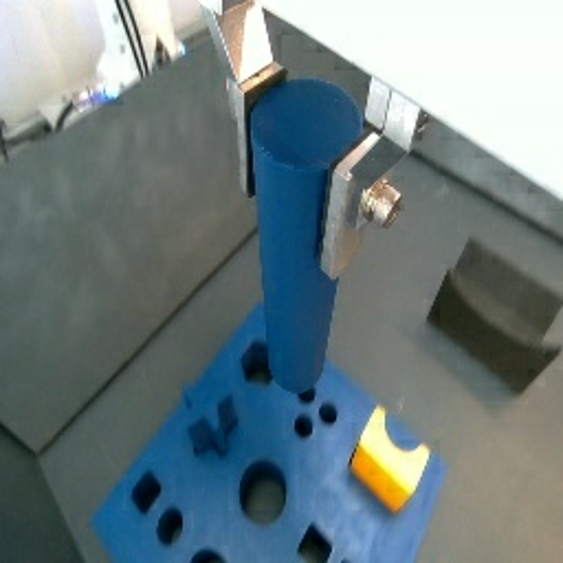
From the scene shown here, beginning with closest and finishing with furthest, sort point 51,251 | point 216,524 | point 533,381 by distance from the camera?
point 216,524
point 51,251
point 533,381

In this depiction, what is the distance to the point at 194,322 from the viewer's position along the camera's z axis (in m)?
0.45

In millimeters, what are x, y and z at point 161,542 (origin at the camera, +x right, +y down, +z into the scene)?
(-98, 167, 295)

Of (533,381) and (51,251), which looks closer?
(51,251)

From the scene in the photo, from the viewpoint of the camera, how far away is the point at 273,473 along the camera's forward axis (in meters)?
0.34

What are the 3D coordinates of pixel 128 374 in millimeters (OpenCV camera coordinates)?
(-179, 83, 419)

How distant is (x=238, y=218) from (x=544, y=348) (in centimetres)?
38.4

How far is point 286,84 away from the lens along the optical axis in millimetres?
139

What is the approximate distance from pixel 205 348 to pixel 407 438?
9.64 inches

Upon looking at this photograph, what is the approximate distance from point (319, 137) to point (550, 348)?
35.7 cm

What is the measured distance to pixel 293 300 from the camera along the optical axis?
16.4 centimetres

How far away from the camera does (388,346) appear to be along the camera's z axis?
431 mm

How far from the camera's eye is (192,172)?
0.47m

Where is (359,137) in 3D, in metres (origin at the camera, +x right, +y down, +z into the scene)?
(0.029, -0.038, 0.118)

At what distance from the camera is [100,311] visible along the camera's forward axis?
1.331 feet

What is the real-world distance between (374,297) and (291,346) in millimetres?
299

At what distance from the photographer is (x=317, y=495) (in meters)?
0.30

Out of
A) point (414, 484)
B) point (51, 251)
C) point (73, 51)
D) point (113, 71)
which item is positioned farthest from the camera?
point (73, 51)

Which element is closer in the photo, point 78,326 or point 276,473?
point 276,473

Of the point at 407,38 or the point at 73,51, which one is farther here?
the point at 73,51

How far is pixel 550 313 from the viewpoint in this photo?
42.1 cm

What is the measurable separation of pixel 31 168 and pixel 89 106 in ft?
0.99

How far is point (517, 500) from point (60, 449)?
48.5cm
